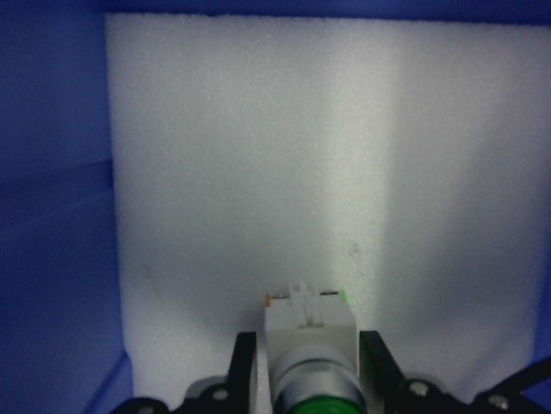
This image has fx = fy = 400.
Operator: Can you see the button?
Robot: Yes
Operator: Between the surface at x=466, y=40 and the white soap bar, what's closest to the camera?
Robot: No white soap bar visible
